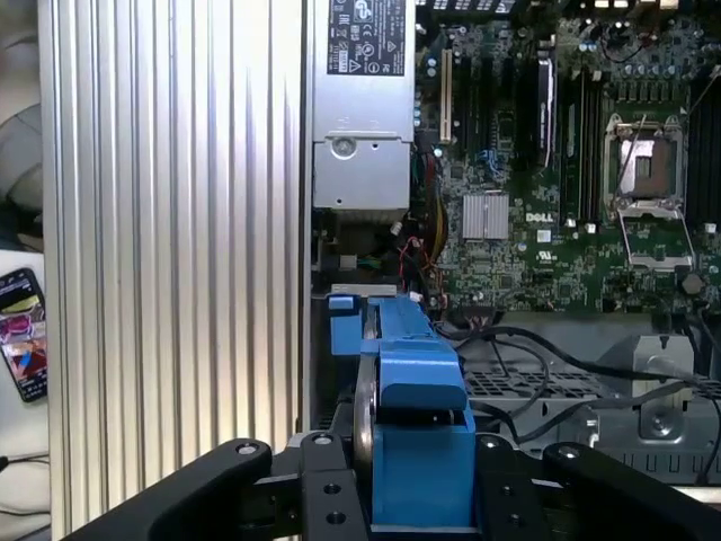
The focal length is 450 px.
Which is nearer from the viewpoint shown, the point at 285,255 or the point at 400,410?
the point at 400,410

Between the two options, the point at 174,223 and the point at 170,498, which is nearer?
the point at 170,498

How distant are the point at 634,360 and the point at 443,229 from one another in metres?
0.190

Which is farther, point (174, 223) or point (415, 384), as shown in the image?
point (174, 223)

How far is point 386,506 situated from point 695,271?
468 mm

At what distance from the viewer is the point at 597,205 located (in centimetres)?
42.5

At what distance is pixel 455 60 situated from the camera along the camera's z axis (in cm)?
42.3

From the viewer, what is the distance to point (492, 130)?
1.417 feet

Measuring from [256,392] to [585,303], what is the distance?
0.346 meters

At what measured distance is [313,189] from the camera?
0.291m

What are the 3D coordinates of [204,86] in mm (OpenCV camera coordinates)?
(-158, -194, 453)

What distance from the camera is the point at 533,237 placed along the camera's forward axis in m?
0.439

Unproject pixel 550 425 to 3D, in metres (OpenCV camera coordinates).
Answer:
(0.151, 0.117, 0.350)

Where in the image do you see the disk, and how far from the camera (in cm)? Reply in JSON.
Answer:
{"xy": [420, 438], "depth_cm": 10.9}

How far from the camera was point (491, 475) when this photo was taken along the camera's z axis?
0.339ft

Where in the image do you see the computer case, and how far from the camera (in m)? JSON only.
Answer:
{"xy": [361, 147], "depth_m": 0.290}

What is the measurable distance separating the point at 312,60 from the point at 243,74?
0.653 feet

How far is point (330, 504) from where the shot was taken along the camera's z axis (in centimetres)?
8.8

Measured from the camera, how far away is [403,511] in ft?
0.348
